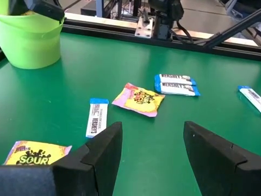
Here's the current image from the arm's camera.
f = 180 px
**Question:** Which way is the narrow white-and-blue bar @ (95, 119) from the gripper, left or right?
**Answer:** The side of the gripper that the narrow white-and-blue bar @ (95, 119) is on is the left.

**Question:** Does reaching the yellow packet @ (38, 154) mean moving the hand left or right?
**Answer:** From the hand's current position, the yellow packet @ (38, 154) is to the left.

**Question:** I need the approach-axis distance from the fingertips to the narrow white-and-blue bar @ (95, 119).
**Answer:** In the pointing direction, the distance still to close between the jaws and the narrow white-and-blue bar @ (95, 119) is 16.2cm.

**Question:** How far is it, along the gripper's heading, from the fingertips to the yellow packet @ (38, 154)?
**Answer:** To be level with the yellow packet @ (38, 154), the gripper must still advance 9.3cm.

